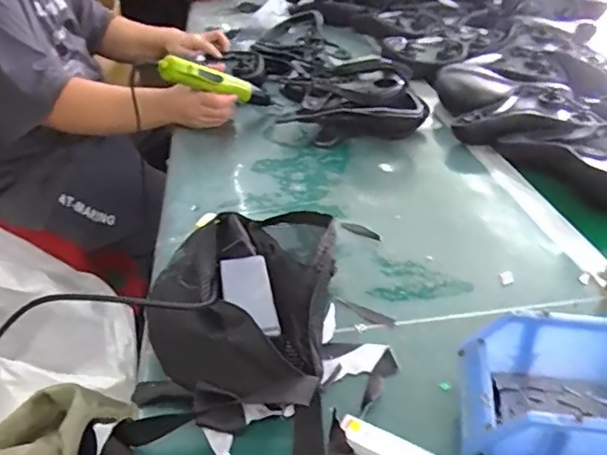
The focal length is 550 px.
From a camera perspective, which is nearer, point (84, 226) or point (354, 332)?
point (354, 332)

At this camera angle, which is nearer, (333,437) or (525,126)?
(333,437)

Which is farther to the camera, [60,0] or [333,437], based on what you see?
[60,0]

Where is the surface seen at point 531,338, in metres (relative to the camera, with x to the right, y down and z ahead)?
(0.200, 0.098, 0.481)

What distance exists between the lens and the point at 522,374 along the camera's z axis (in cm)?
50.0

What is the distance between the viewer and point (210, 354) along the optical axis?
0.483 m

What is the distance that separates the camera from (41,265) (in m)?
1.301

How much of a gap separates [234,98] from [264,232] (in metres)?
0.477

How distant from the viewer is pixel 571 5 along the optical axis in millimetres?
1703

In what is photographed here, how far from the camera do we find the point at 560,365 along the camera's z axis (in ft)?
1.610

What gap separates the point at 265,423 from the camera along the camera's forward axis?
472mm

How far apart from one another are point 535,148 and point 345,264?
0.413 metres

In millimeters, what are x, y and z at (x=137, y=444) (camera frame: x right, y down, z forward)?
(-139, 181, 456)

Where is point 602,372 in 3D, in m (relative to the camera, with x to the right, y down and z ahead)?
(0.266, 0.129, 0.485)

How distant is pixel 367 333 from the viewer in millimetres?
565

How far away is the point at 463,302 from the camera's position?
1.996ft

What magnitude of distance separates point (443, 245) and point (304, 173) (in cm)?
28.4

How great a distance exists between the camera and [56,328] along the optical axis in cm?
120.6

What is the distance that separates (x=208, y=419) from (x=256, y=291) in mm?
134

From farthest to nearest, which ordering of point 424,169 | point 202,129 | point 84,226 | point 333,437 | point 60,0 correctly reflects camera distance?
point 60,0 → point 84,226 → point 202,129 → point 424,169 → point 333,437

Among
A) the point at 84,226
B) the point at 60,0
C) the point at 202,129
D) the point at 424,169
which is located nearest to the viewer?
the point at 424,169

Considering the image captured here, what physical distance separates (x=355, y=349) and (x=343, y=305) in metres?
0.072

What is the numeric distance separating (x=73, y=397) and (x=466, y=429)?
0.639 metres
